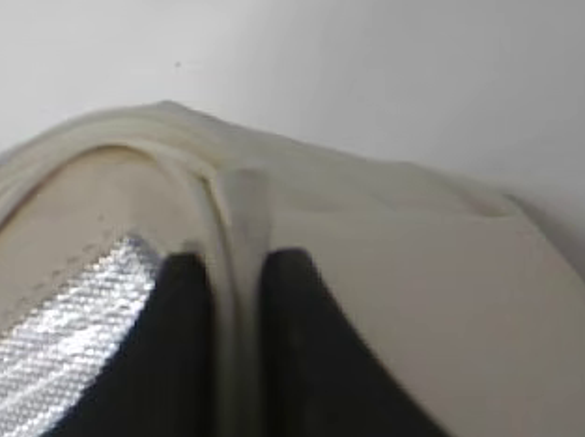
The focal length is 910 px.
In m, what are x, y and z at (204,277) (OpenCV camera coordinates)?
(-0.010, 0.007, 0.107)

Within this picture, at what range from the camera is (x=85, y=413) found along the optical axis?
3.22 inches

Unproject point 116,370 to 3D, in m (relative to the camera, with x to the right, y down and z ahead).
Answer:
(-0.017, 0.014, 0.089)

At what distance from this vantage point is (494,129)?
0.240 m

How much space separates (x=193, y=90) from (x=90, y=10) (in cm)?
6.0

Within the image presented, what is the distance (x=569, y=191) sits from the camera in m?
0.229

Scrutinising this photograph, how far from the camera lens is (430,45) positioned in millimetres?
252

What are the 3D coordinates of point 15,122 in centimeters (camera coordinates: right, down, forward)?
(-10.1, -3.5, 32.8)

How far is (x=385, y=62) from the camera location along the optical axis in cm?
25.8

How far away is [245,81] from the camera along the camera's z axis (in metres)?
0.281

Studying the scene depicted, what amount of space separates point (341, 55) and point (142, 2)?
0.268ft

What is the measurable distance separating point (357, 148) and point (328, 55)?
0.031m

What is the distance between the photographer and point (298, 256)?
11.5 cm

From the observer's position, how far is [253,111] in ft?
0.910

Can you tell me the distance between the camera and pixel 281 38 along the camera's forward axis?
27.7 cm
